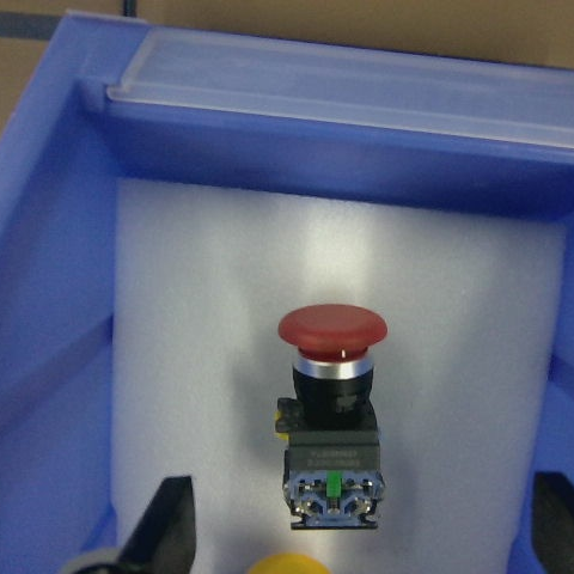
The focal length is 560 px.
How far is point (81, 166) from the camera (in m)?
0.17
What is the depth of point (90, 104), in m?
0.17
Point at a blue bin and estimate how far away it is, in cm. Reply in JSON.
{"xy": [23, 272], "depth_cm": 14.7}
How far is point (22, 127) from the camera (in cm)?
15.1
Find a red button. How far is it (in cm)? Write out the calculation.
Location: (334, 334)
Edge pixels: (279, 333), (386, 333)
Size in the image = 386 - 279 = 107 px
True size ~ 3.8 cm
Depth = focal length * true size / size in the image = 560 * 3.8 / 107 = 19.9 cm
